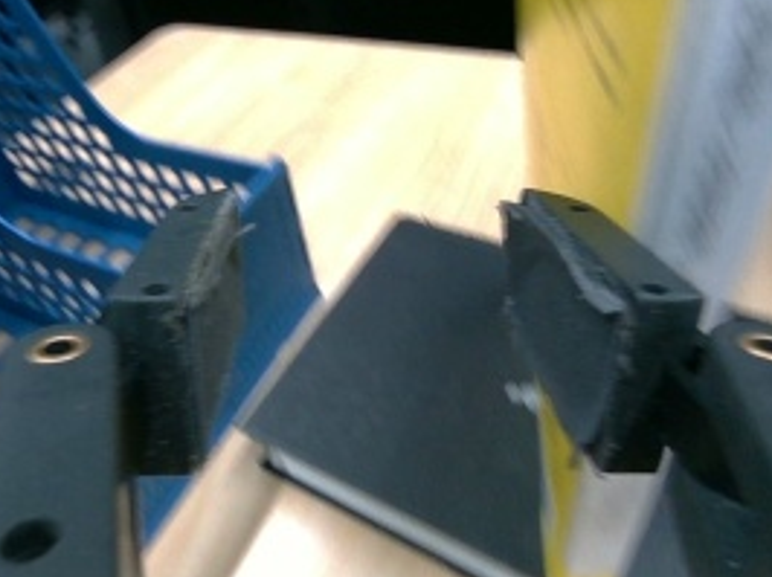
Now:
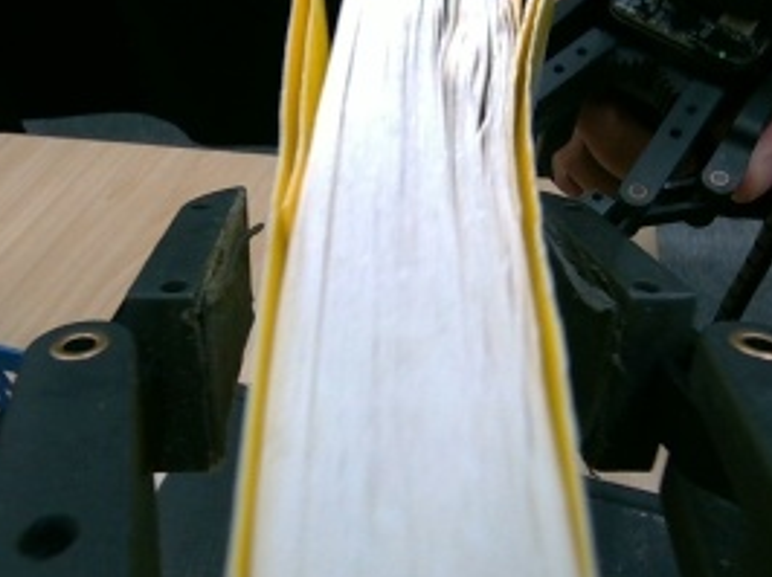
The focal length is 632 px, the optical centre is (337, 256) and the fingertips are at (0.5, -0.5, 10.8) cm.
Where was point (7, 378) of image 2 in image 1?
[232, 188]
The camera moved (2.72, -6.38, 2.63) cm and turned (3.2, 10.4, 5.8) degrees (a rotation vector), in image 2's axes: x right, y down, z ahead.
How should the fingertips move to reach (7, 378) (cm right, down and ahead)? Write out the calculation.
Match in image 1: (232, 188)
Lens distortion: small
Corrected for the turn = (232, 188) rotated by (-3.2, -10.4, -5.8) degrees = (105, 239)
Parallax in y = 239 - 378 = -139 px
Pixels from centre = 239 - 256 = -17 px
Depth = (focal length * move down - pixels from centre * move ahead) / parallax = (632 * (-6.38) - (-17) * 2.63) / (-139) = (-4032.16 - (-44.71)) / (-139) = -3987.45 / (-139) = 28.7 cm
Right of the camera = (x - centre x) * depth / focal length = (7 - 337) * 28.7 / 632 = -15.0 cm
Down from the camera = (y - centre y) * depth / focal length = (378 - 256) * 28.7 / 632 = 5.5 cm
Offset = (right, down, depth) - fingertips = (-15.0, 5.5, 28.7) - (0.5, -0.5, 10.8) = (-15.5, 6.0, 17.9) cm
Would closing now pinch that exact spot? no
